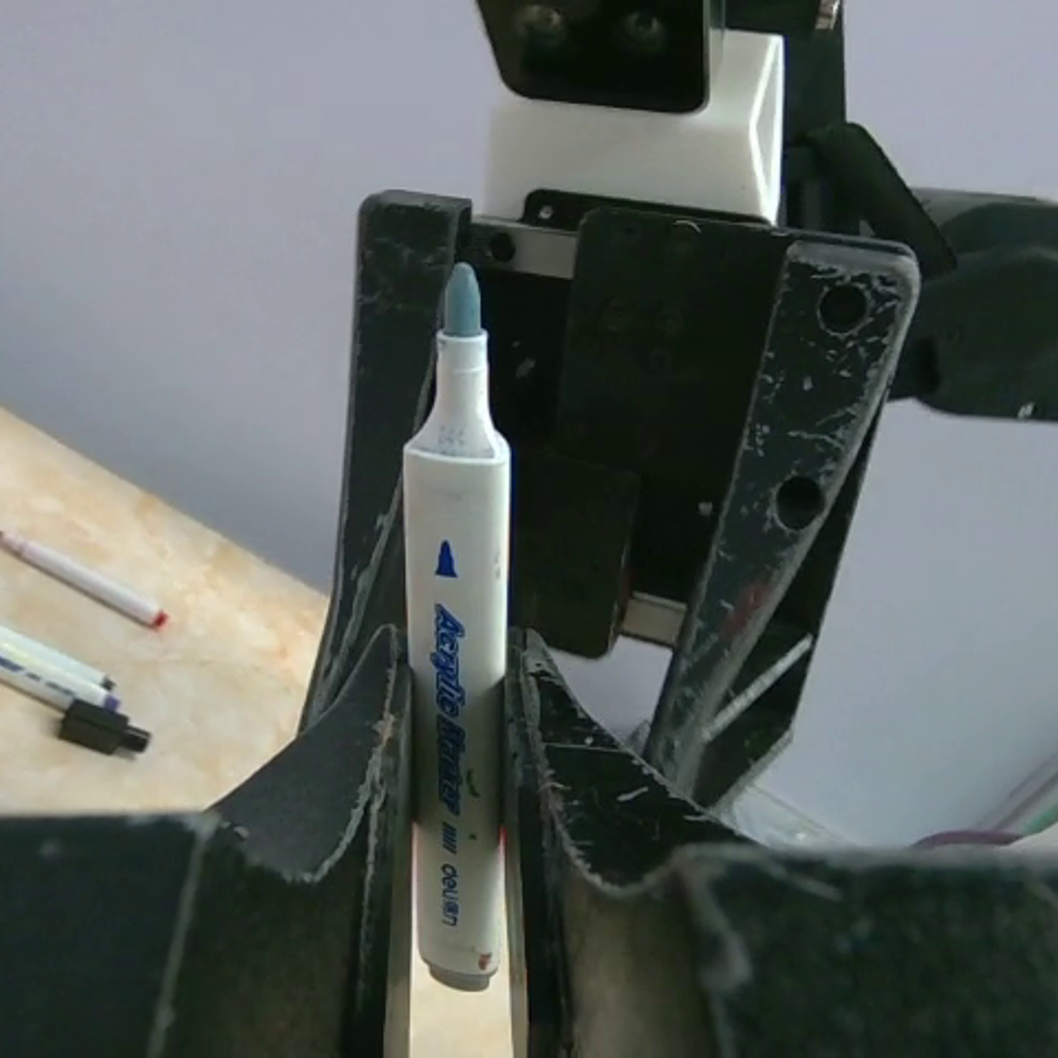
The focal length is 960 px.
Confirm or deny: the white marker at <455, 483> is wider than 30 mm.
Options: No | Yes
No
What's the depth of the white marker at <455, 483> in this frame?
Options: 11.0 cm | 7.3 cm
11.0 cm
